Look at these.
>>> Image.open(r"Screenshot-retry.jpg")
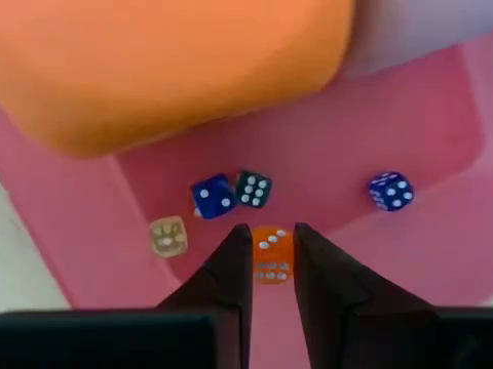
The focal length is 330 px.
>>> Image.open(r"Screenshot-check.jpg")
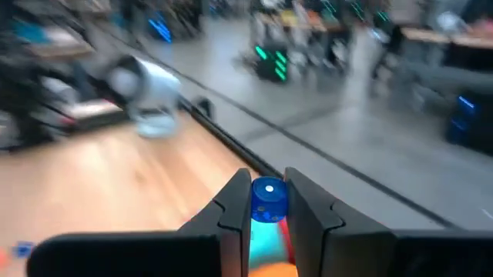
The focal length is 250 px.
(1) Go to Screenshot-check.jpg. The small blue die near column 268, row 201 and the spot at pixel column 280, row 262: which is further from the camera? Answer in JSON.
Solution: {"estimate": "spot at pixel column 280, row 262"}
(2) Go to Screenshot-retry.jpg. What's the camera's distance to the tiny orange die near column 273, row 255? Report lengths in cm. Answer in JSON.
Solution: {"estimate_cm": 10}
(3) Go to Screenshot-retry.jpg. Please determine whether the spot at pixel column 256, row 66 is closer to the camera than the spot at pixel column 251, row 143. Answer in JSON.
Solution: {"estimate": true}
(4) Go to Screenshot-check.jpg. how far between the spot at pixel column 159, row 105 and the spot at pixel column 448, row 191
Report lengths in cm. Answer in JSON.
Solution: {"estimate_cm": 185}
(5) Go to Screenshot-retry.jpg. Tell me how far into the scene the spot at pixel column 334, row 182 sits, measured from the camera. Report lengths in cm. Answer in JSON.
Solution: {"estimate_cm": 16}
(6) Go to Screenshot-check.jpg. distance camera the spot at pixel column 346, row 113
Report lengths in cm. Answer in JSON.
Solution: {"estimate_cm": 263}
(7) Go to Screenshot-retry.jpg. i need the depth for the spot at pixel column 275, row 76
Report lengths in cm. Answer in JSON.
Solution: {"estimate_cm": 6}
